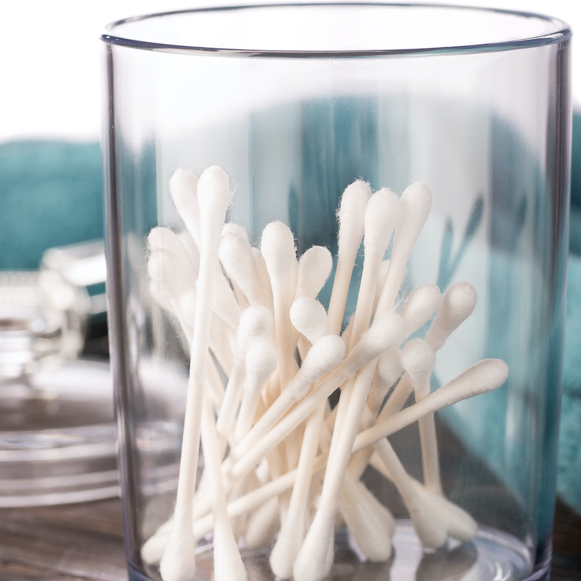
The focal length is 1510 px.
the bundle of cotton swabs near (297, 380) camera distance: 0.263 m
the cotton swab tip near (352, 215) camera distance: 0.261 m
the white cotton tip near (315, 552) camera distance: 0.267 m
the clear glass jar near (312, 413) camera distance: 0.269 m
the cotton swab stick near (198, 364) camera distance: 0.274 m
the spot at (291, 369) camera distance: 0.271 m
